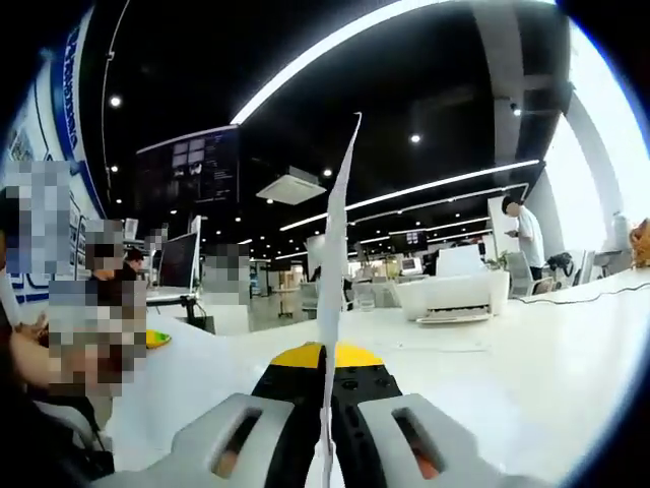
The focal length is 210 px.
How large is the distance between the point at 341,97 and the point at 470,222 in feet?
15.953

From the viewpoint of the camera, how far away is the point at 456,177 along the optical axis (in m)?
3.334

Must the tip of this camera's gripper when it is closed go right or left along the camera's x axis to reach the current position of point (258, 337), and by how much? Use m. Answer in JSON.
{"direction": "left", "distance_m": 0.234}

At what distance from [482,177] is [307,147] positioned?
377.6 cm

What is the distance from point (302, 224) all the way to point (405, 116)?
363.2 cm

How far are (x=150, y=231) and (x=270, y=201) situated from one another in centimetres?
295.1

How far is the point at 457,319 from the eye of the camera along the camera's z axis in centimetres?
54.0

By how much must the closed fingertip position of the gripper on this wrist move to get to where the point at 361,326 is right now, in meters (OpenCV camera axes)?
(0.119, 0.239, 0.619)

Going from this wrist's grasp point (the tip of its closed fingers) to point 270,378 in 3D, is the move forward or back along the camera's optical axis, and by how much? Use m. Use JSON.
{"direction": "back", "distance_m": 0.054}

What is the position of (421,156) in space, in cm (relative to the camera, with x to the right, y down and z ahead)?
(160.5, -151.9, 308.7)

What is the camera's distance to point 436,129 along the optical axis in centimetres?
240.3

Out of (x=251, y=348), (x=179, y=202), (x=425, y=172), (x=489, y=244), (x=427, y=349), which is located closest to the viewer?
(x=427, y=349)

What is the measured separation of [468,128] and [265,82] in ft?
8.925

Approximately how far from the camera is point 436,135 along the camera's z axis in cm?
253.9

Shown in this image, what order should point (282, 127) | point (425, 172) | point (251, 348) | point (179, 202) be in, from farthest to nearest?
point (425, 172)
point (282, 127)
point (179, 202)
point (251, 348)

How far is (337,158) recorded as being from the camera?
10.660ft

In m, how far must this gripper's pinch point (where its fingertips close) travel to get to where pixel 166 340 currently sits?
0.310

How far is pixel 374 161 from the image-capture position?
3.326m

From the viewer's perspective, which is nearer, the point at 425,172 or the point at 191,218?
the point at 191,218

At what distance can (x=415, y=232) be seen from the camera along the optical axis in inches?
121.82

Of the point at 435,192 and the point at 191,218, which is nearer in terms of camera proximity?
the point at 191,218

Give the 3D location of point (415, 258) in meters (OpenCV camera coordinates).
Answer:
(1.419, 0.183, 3.164)

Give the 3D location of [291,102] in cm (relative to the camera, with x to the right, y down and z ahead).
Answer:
(-39.3, -168.5, 205.5)

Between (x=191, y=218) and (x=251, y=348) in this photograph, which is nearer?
(x=251, y=348)

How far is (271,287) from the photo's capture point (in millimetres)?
5082

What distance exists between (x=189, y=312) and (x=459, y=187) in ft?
17.721

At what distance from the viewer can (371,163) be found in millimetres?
3389
